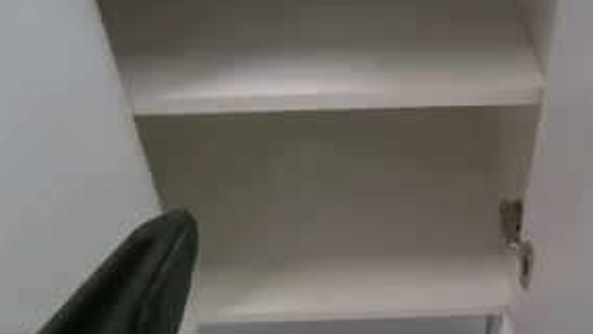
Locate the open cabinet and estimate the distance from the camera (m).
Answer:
(314,185), 0.897 m

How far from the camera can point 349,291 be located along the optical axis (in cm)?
76.2

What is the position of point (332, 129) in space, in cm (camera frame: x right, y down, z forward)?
(5.2, -5.0, 96.1)

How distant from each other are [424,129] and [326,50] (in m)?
0.325

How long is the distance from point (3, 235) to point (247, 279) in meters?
0.250

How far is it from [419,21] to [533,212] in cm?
22.1

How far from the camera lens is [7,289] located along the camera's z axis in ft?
2.488

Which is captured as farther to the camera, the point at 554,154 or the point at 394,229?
the point at 394,229

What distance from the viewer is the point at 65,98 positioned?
60.7 centimetres

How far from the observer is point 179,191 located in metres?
0.910

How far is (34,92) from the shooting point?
1.993 feet

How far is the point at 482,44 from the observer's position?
63.9 centimetres

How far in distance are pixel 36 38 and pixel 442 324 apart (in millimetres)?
525

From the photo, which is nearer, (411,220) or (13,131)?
(13,131)

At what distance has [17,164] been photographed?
655 millimetres

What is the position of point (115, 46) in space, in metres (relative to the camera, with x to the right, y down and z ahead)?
(-0.166, -0.110, 0.691)

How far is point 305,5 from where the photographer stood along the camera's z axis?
732 mm
